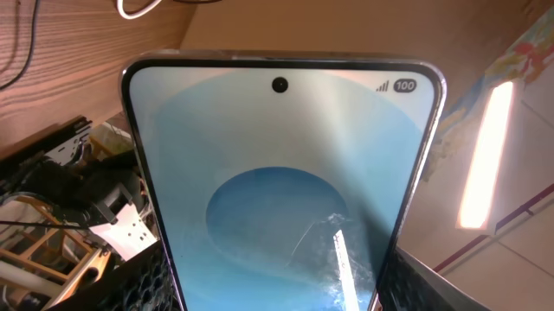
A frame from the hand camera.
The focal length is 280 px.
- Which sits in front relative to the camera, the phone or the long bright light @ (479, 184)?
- The phone
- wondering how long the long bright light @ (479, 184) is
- ~107.4 cm
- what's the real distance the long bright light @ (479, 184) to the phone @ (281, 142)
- ~240.7 cm
